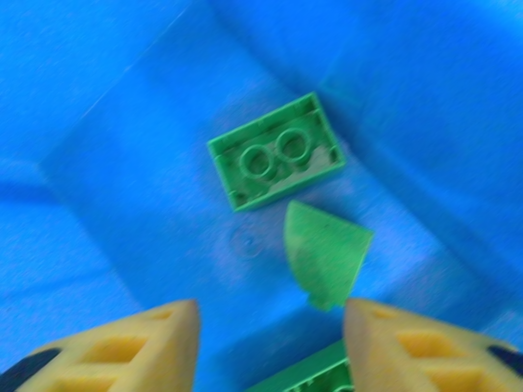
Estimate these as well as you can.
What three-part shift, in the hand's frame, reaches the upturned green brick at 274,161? Right by 2 mm, up by 28 mm, forward by 56 mm
